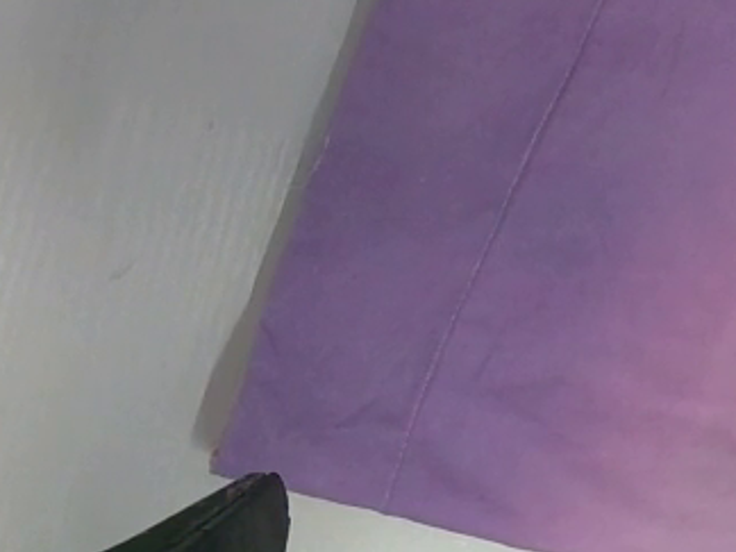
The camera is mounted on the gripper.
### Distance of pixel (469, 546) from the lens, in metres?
0.27

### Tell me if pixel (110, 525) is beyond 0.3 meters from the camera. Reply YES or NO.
NO

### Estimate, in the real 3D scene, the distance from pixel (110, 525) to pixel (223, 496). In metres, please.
0.13

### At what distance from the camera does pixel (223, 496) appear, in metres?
0.13

